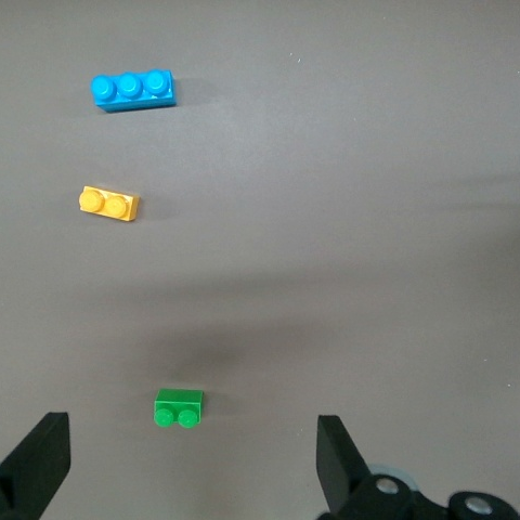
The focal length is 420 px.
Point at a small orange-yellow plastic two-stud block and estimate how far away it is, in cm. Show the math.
Location: (96, 200)
Opposite edges: (79, 198), (135, 209)
Span in the image = sqrt((135 - 79)^2 + (209 - 198)^2) = 57 px
Physical span ≈ 6.8 cm
Distance = focal length * physical span / span in the image = 420 * 6.8 / 57 = 50.1 cm
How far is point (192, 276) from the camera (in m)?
0.570
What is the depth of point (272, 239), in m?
0.560
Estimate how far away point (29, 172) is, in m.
0.550
